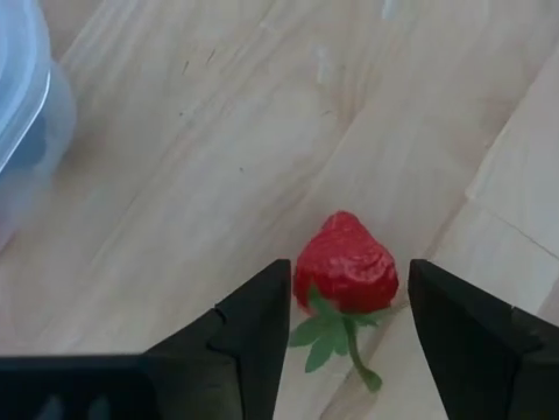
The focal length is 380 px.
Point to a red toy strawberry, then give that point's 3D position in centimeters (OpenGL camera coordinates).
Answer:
(345,263), at (1.8, -1.4, -10.1)

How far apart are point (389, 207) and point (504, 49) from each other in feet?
0.239

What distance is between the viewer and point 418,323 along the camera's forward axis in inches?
3.75

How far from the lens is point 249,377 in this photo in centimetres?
6.6

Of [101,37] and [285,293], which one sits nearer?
[285,293]

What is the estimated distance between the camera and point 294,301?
123mm

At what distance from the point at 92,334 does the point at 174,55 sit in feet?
0.319

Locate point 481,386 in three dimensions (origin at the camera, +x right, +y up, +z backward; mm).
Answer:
(37, -32, -65)

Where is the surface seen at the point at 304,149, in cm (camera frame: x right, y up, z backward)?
(0.9, 2.1, -13.1)

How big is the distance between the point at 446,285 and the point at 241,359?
0.049 m

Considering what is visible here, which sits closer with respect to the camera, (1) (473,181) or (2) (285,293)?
(2) (285,293)

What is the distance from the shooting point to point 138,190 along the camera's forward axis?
0.132 metres

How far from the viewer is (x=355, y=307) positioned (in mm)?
102

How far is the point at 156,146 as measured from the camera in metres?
0.132

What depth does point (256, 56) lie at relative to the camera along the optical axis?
5.22 inches

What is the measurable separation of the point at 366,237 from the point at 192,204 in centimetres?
6.0

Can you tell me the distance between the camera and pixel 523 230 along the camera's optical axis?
12.7cm
